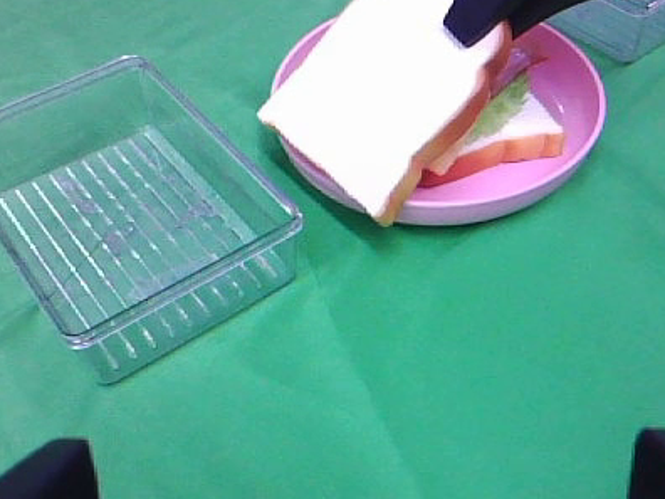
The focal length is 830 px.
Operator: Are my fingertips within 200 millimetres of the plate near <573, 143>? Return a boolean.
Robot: False
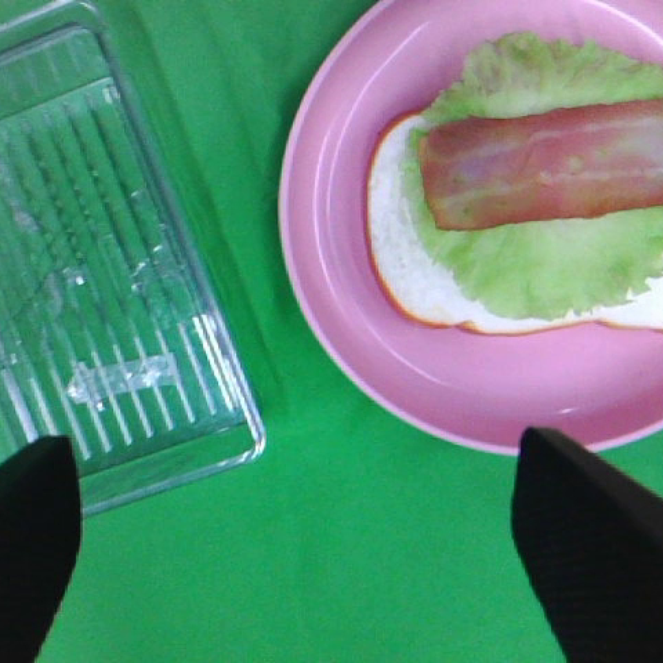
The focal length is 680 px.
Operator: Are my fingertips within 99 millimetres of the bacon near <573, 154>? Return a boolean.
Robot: False
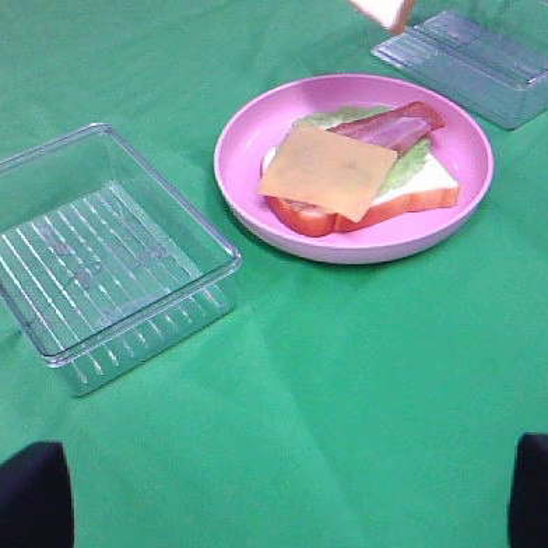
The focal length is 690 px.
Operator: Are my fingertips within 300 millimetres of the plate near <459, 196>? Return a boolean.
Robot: False
